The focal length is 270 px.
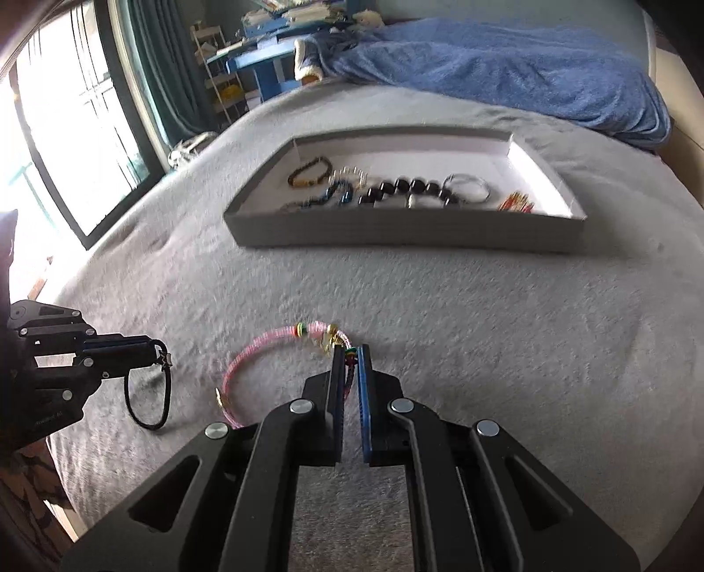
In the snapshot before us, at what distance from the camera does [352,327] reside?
0.517 feet

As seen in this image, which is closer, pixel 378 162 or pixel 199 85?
pixel 378 162

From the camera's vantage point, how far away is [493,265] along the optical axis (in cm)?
17.1

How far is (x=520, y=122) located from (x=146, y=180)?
7.281ft

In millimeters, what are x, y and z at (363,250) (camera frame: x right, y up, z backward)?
(11, 28, -198)

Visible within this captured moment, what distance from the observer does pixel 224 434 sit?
0.063m

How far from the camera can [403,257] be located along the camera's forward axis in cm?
18.7

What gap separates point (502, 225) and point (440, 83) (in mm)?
798

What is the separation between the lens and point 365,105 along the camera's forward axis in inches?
20.59

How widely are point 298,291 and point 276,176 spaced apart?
6.72 inches

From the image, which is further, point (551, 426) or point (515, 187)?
point (515, 187)

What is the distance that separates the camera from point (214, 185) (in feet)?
1.098

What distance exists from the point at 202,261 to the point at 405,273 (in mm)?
181

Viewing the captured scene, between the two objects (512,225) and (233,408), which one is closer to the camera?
(233,408)

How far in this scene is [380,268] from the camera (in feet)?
0.603

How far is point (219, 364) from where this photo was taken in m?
0.152

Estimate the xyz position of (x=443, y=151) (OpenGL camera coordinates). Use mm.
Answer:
(119, 172, -295)

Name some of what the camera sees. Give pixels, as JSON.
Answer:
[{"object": "pink cord bracelet", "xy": [249, 351]}, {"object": "window", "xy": [66, 132]}]
